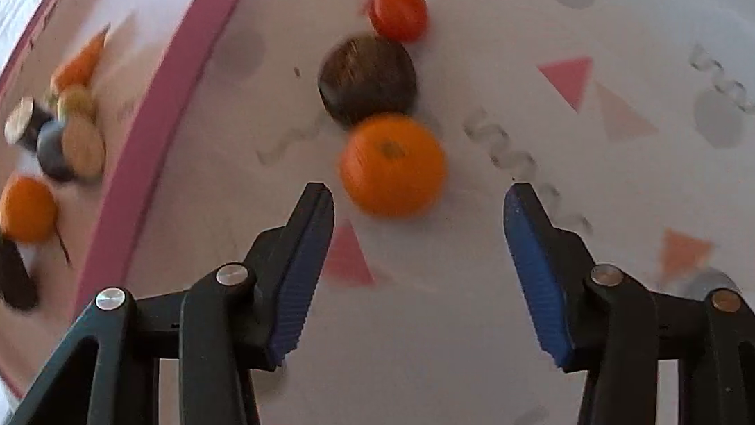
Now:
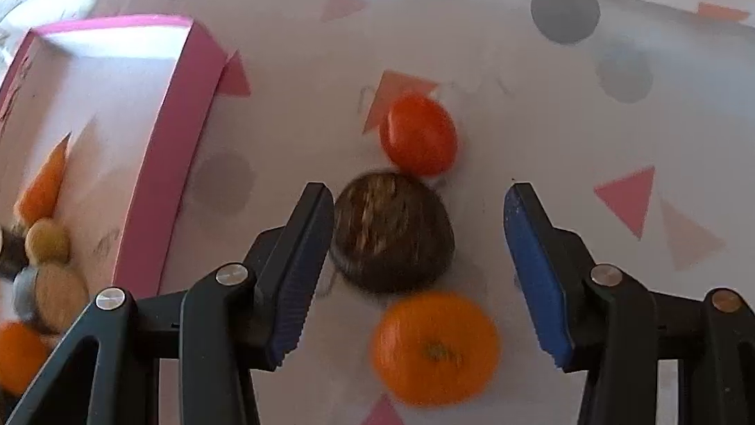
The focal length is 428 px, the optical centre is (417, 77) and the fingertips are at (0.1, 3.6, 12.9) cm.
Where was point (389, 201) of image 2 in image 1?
[369, 49]
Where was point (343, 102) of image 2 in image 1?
out of view
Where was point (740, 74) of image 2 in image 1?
out of view
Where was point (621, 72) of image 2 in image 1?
out of view
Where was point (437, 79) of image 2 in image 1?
out of view
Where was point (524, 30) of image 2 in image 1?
out of view
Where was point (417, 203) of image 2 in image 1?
[391, 53]
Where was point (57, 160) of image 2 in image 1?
[96, 43]
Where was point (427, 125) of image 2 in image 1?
[405, 3]
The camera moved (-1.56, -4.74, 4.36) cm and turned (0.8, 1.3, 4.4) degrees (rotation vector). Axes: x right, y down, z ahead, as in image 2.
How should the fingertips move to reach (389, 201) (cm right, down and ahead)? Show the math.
Same point in image 1: (369, 49)
Lens distortion: small
With the camera's turn undone = (369, 49) rotated by (-0.8, -1.3, -4.4) degrees = (357, 59)
Disparity in y = 59 - 201 = -142 px
Pixels from centre = 59 - 77 = -18 px
Depth = (focal length * move down - pixels from centre * move ahead) / disparity = (428 * (-4.74) - (-18) * 4.36) / (-142) = (-2028.72 - (-78.48)) / (-142) = -1950.24 / (-142) = 13.7 cm
Right of the camera = (x - centre x) * depth / focal length = (389 - 417) * 13.7 / 428 = -0.9 cm
Down from the camera = (y - centre y) * depth / focal length = (201 - 77) * 13.7 / 428 = 4.0 cm
From the fingertips = (right, down, depth) - fingertips = (-0.9, 4.0, 13.7) - (0.1, 3.6, 12.9) = (-1.0, 0.4, 0.8) cm
Between the fingers? maybe
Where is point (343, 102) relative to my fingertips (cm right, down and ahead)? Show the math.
Same point in image 1: out of view, so can't triangulate
Depth by eye: about 18.0 cm
Right of the camera = (x - centre x) * depth / focal length = (343 - 417) * 18.0 / 428 = -3.1 cm
Down from the camera = (y - centre y) * depth / focal length = (102 - 77) * 18.0 / 428 = 1.1 cm
From the fingertips = (right, down, depth) - fingertips = (-3.1, 1.1, 18.0) - (0.1, 3.6, 12.9) = (-3.2, -2.5, 5.1) cm
Between the fingers? no
